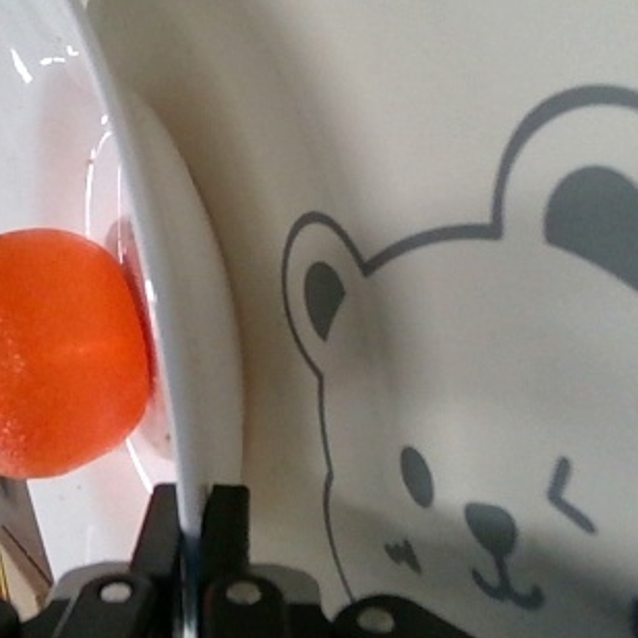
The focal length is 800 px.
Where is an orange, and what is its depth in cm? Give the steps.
Pixel: (36, 317)
Edges: (19, 230), (65, 471)
Apparent size = √((65 − 19)² + (471 − 230)²) = 245 px
Real size ≈ 7.0 cm
Distance = focal length × real size / apparent size = 800 × 7.0 / 245 = 22.9 cm
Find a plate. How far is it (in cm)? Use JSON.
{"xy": [73, 156], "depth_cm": 25.5}
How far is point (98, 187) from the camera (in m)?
0.25
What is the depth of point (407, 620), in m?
0.11
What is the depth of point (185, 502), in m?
0.13
